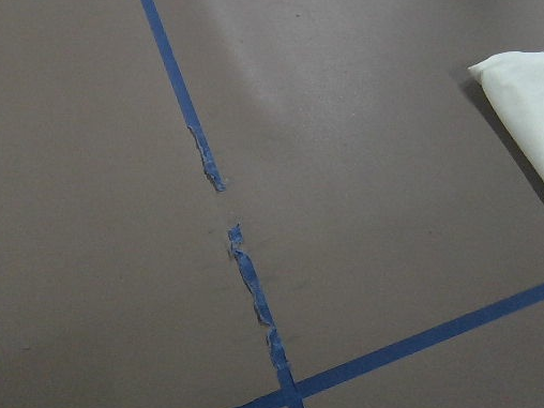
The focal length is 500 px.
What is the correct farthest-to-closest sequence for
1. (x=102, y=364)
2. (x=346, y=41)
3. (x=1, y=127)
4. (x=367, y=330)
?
1. (x=346, y=41)
2. (x=1, y=127)
3. (x=367, y=330)
4. (x=102, y=364)

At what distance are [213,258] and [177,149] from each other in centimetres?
9.0

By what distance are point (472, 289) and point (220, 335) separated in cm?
17.5

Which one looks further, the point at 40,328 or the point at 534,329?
the point at 534,329

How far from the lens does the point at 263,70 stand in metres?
0.409

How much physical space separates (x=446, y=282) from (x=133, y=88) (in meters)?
0.274

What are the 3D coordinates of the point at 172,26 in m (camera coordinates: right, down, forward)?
(-0.084, -0.151, 0.418)

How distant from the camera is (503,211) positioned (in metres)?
0.376

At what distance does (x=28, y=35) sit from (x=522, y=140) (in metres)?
0.408

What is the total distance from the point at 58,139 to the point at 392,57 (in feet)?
0.919

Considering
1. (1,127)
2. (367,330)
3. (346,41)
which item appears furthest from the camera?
(346,41)

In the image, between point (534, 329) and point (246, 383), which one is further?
point (534, 329)

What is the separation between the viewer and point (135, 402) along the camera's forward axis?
29.8cm

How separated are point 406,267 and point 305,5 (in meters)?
0.248

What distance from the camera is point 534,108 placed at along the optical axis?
0.412 meters

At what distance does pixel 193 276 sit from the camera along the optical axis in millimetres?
333

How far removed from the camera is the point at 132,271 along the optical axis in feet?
1.082

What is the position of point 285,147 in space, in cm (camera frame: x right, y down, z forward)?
(1.0, -4.3, 38.1)

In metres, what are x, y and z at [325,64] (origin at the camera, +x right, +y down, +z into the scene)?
(0.044, -0.117, 0.417)

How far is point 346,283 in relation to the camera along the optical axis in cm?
34.1

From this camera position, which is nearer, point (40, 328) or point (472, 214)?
point (40, 328)

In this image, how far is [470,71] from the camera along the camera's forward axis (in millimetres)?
421

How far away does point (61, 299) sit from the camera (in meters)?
0.318
